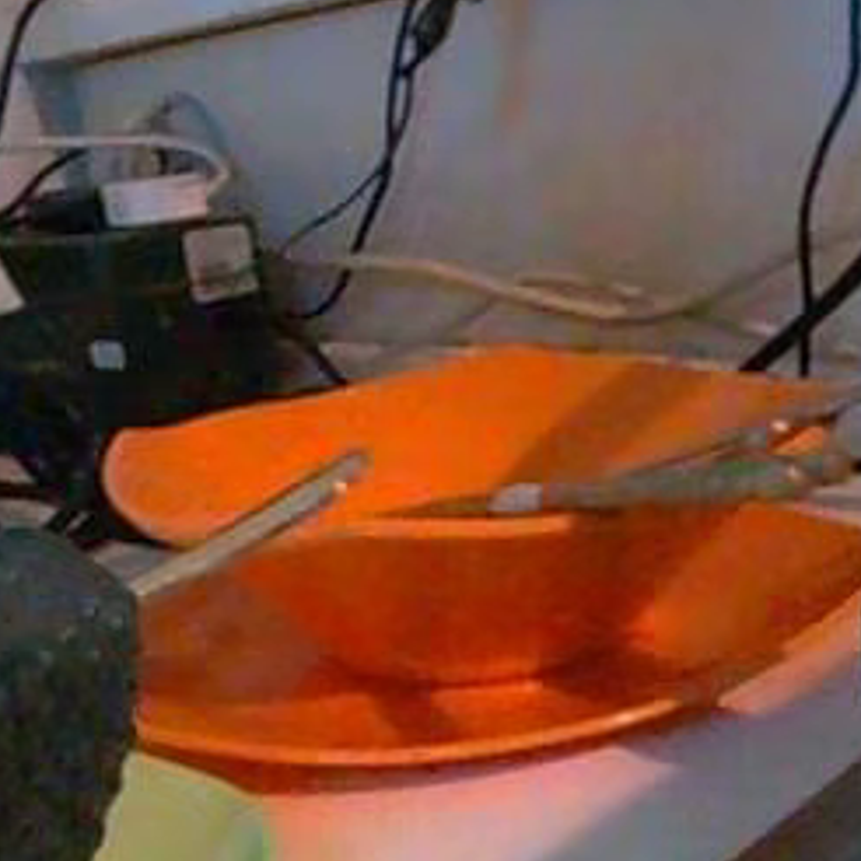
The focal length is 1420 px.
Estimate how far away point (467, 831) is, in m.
0.29
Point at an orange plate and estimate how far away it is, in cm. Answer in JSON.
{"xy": [481, 421], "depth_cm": 44.8}
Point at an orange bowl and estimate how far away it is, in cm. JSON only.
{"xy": [449, 603], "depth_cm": 31.2}
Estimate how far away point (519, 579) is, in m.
0.31
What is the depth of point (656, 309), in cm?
52.5
